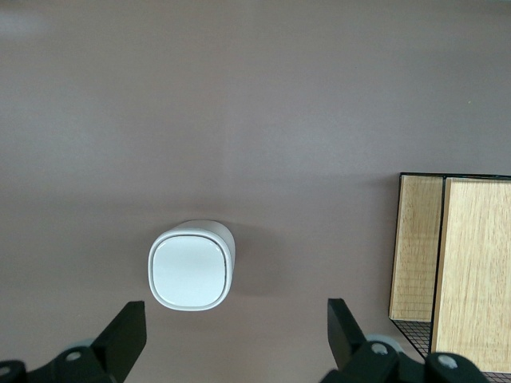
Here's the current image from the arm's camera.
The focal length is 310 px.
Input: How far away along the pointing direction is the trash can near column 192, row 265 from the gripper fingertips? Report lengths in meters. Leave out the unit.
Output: 0.321
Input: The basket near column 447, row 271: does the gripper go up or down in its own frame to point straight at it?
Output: down
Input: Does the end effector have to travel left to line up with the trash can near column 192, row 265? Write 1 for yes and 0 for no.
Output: 1
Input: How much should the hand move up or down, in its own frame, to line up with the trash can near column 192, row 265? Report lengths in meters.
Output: 0.105 down
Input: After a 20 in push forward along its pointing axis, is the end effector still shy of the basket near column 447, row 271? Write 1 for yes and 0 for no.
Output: 0
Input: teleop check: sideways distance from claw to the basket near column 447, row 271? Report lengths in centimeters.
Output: 27.4 right
